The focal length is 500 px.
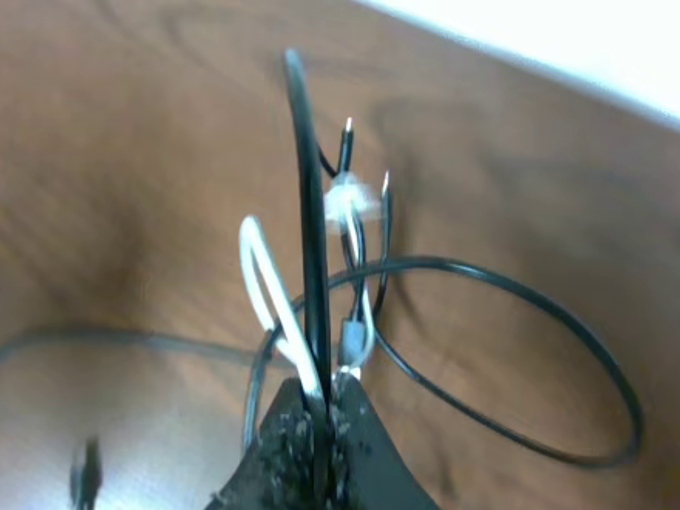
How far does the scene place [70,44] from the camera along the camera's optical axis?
0.41 m

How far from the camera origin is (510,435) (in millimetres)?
320

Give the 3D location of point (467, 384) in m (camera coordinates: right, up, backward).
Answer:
(0.082, -0.083, -0.331)

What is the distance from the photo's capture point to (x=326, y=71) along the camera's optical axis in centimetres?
40.8

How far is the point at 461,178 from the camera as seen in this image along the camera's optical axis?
378 millimetres

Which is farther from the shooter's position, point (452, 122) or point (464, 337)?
point (452, 122)

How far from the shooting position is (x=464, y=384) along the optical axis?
33.1 centimetres

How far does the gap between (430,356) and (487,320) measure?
1.82 inches

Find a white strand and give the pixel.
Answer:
[283,299]

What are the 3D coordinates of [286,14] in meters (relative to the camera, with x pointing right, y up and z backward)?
(-0.046, 0.208, -0.426)

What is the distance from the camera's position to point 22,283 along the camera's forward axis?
34.5cm

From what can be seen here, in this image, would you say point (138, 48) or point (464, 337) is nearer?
point (464, 337)

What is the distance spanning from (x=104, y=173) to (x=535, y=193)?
325 mm

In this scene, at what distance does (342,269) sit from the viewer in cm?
35.1

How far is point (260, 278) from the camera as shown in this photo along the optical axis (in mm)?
357

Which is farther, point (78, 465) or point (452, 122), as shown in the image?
point (452, 122)

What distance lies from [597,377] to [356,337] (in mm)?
157

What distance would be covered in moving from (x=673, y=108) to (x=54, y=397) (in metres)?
0.49
